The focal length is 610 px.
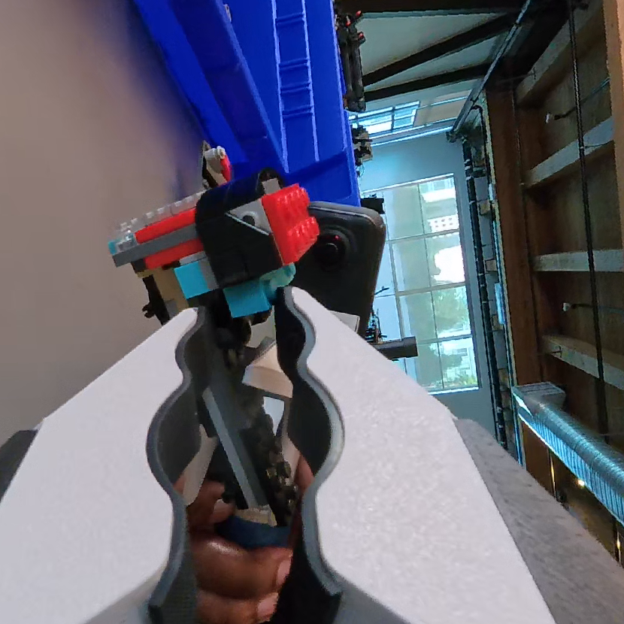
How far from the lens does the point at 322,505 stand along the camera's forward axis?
7.9 cm

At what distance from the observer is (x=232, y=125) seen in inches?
17.81

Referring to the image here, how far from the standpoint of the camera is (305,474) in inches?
8.96

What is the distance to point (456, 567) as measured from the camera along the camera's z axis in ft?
0.24

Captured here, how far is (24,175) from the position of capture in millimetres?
214

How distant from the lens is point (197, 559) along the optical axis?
0.23 m

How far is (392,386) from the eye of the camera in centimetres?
10.5

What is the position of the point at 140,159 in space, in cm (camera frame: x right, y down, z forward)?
(-9.7, -8.2, 33.4)

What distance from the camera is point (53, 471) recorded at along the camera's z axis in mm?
80

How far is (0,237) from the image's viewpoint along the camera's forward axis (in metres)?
0.19
